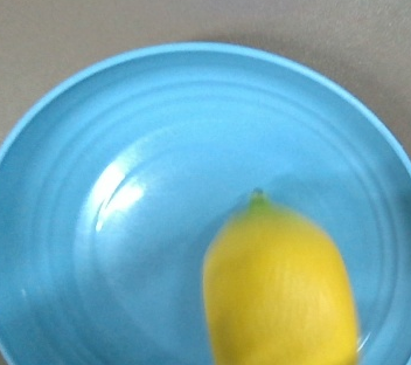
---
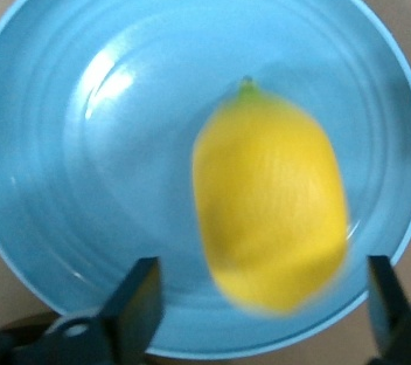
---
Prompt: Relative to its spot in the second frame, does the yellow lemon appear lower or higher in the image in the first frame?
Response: lower

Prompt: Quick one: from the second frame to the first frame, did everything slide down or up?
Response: down

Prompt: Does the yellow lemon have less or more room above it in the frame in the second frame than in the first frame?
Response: less

